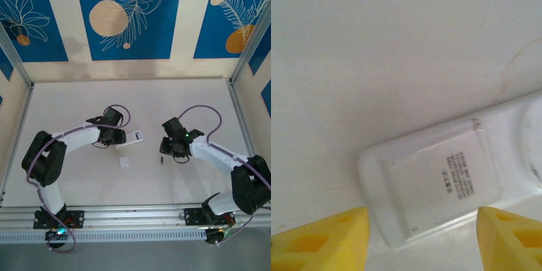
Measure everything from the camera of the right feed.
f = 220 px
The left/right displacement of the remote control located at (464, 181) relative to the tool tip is 2.1 centimetres right.
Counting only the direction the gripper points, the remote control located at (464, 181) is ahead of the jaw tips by 2.3 centimetres.
